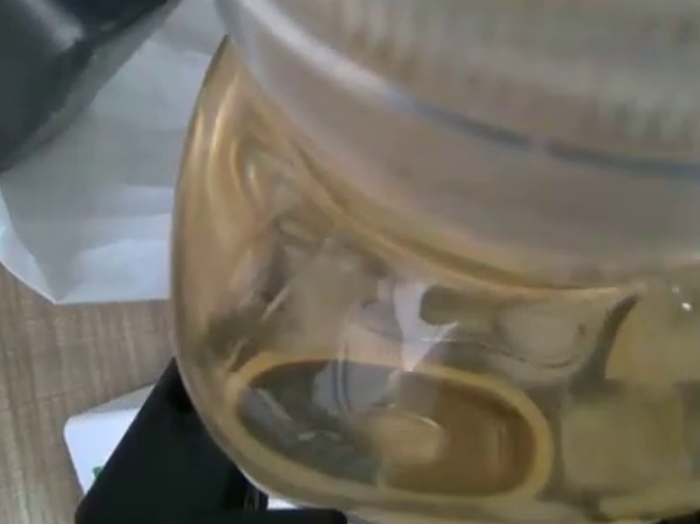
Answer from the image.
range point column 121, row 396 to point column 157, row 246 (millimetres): 51
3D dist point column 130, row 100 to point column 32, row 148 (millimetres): 63
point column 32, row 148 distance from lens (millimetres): 173
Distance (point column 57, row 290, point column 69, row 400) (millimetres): 49
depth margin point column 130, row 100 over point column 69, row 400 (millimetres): 33
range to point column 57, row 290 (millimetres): 165
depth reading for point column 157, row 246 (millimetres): 186
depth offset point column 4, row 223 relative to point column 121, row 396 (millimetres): -34
